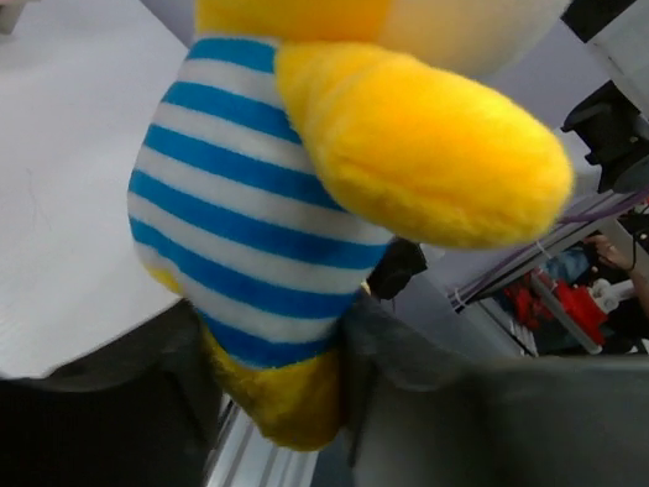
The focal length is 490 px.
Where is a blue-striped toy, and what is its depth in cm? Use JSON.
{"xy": [325, 126], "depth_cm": 7.5}
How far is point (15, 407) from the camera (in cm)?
4.7
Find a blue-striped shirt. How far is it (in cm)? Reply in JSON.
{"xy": [235, 214], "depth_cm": 9.2}
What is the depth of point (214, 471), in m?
0.370
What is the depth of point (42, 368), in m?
0.072
